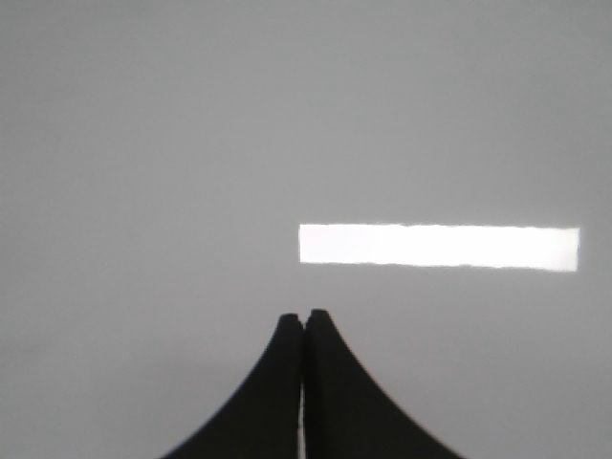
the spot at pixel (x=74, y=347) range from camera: 218 millimetres
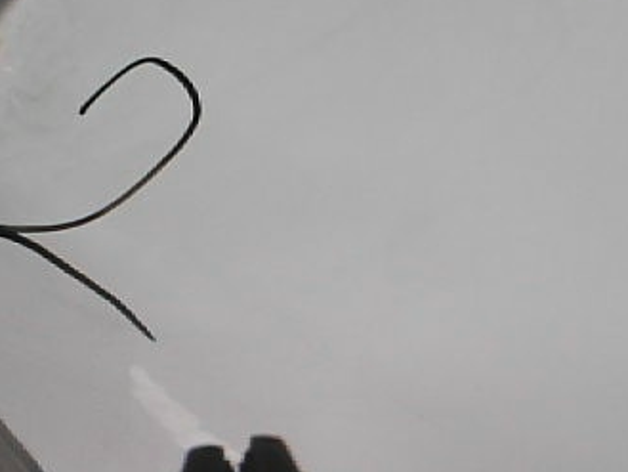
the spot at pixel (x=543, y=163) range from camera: 274 millimetres
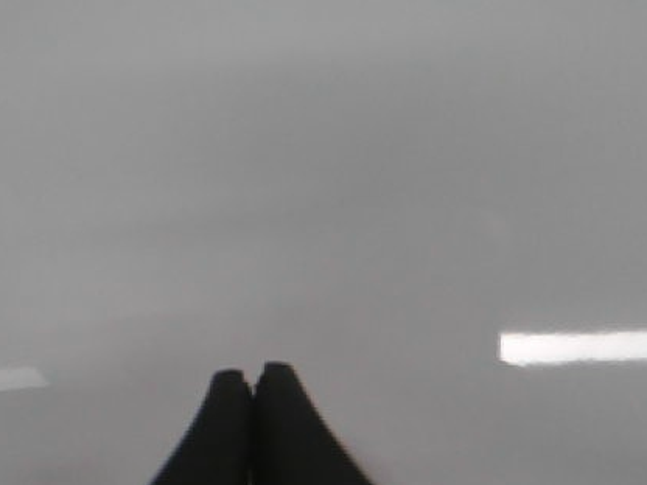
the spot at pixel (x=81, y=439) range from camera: 188 millimetres
